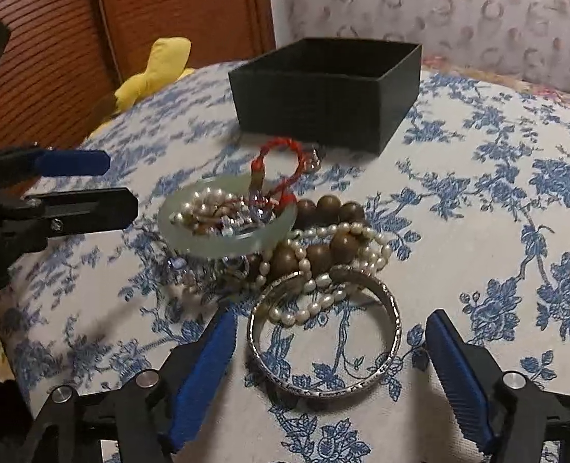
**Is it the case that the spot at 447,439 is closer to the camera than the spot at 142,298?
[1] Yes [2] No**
[1]

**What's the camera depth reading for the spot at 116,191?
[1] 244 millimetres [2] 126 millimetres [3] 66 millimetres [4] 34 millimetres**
[2]

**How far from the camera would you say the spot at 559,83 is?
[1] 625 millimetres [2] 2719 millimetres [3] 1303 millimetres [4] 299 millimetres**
[3]

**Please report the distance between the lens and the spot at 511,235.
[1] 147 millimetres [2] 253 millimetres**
[1]

